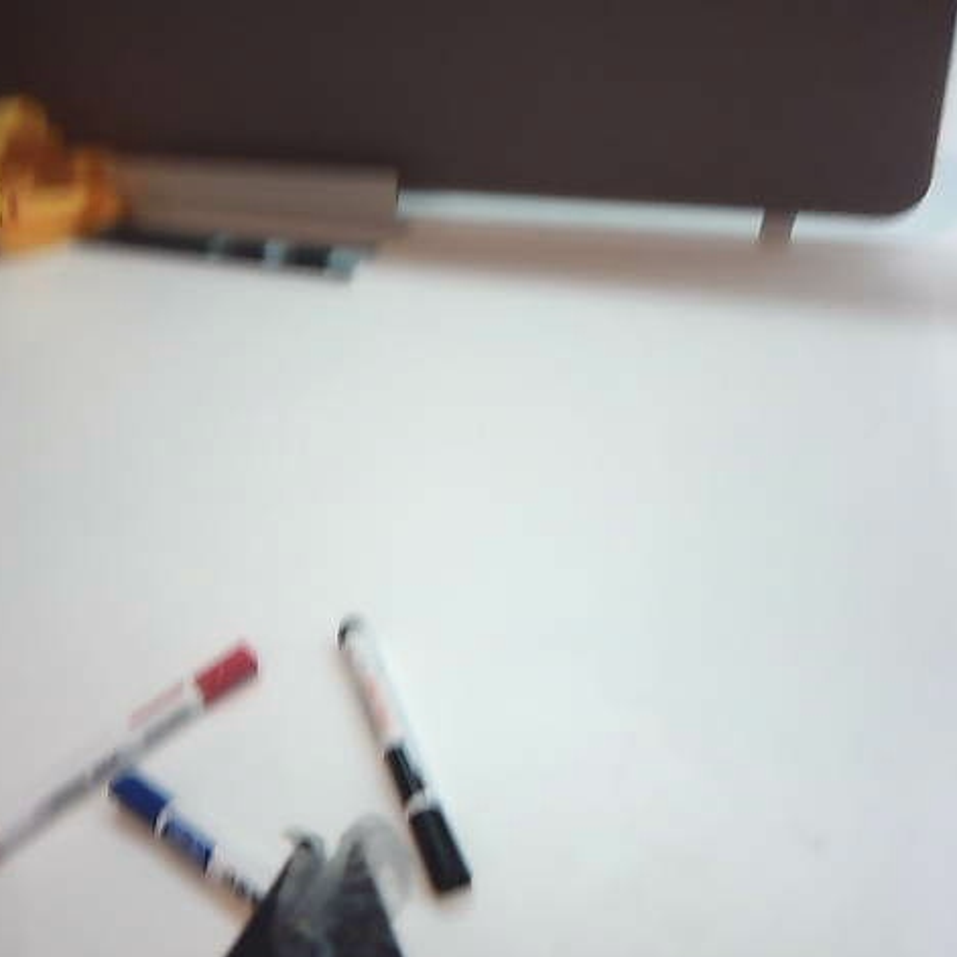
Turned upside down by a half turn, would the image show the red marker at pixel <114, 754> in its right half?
yes
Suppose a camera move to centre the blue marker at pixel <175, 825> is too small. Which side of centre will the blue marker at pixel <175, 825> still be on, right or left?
left
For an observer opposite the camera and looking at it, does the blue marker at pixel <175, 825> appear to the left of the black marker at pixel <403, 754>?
no
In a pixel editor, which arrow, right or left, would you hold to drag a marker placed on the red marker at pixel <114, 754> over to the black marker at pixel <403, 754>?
right
